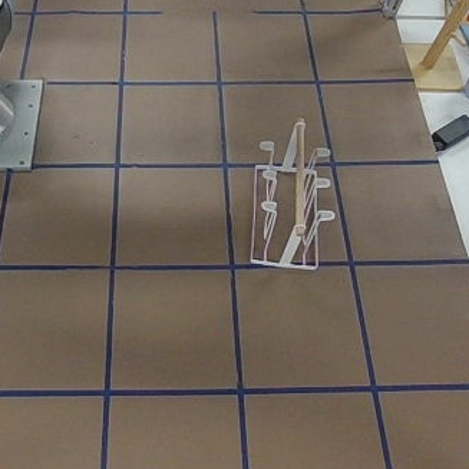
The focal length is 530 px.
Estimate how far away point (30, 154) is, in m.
1.19
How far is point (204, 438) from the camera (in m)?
0.91
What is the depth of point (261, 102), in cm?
126.7
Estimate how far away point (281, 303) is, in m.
1.03
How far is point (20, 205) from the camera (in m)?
1.13
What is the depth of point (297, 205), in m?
0.93
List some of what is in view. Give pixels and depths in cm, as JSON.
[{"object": "black power adapter", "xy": [463, 125], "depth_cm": 130.1}, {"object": "wooden mug tree stand", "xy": [439, 62], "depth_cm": 139.7}, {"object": "white wire cup rack", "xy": [283, 221], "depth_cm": 110.5}]
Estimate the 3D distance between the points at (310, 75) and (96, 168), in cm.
57.7
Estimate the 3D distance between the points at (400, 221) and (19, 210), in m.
0.80
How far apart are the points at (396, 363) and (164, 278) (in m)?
0.46
